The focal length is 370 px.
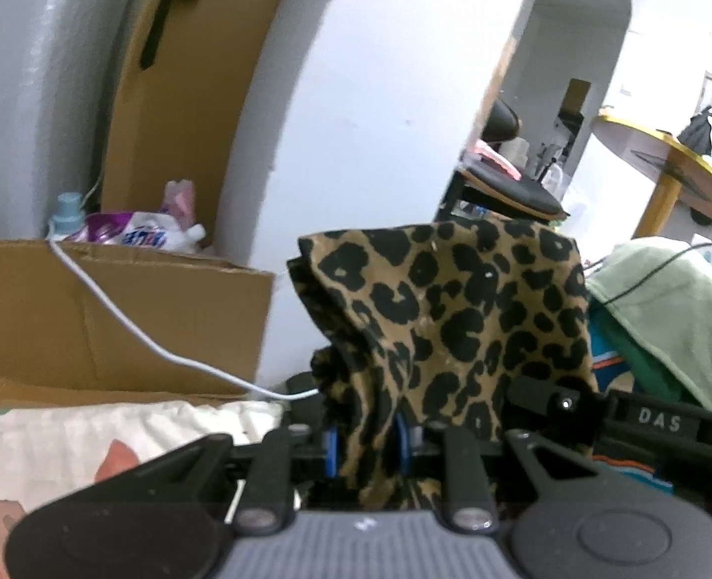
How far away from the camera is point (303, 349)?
0.517 metres

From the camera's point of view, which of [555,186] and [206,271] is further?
[555,186]

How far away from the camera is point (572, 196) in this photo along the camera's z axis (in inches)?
65.88

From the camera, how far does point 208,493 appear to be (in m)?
0.066

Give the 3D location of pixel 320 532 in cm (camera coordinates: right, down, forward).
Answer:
(-0.6, 4.0, 5.1)

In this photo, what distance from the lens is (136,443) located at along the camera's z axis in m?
0.365

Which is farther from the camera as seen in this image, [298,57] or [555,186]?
[555,186]

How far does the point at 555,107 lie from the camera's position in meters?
2.558

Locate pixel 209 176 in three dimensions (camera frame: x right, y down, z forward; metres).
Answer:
(-0.286, -0.225, 0.650)

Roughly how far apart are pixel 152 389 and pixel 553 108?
3.417 metres

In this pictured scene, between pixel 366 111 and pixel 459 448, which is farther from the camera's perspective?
pixel 366 111

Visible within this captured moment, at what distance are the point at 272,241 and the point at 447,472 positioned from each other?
380 millimetres

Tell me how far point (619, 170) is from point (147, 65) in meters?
1.935

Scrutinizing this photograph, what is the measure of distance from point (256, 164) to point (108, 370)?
34.5 centimetres

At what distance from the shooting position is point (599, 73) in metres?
2.002

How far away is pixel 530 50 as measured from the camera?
2570 millimetres

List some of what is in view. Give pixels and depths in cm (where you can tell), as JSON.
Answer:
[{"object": "white patterned sheet", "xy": [70, 436], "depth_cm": 33.1}, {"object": "cardboard box", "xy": [120, 321], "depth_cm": 38.1}, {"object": "leopard-print cloth", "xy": [464, 316]}]

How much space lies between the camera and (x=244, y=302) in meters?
0.422
